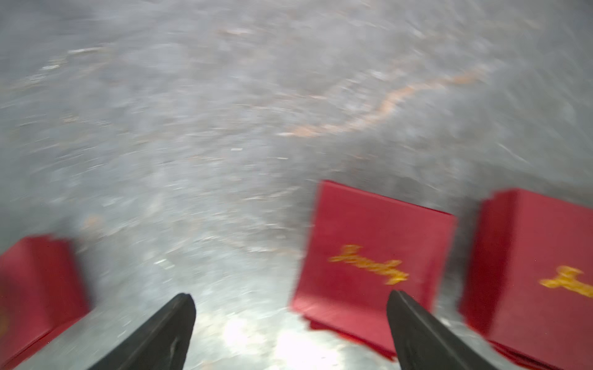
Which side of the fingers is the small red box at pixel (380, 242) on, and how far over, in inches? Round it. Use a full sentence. Compared with the fingertips, the small red box at pixel (380, 242) sits off to the side by 2 inches right.
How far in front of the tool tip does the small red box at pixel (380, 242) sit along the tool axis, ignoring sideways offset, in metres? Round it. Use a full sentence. Only counting the approach direction, the small red box at pixel (380, 242) is forward of the fingertip plane by 0.04 metres.
